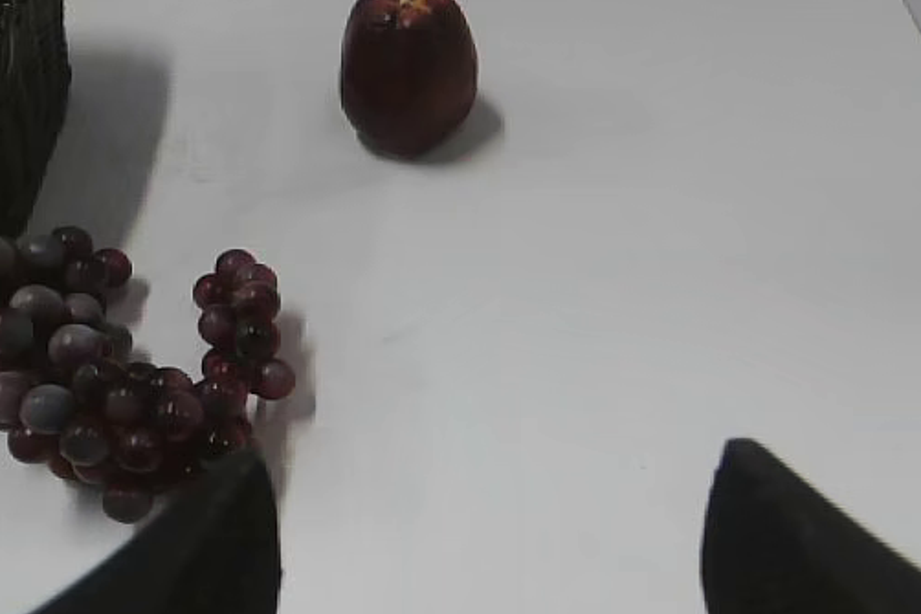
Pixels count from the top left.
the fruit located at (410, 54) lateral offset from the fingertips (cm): left 3.7
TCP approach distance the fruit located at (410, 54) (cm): 37.7
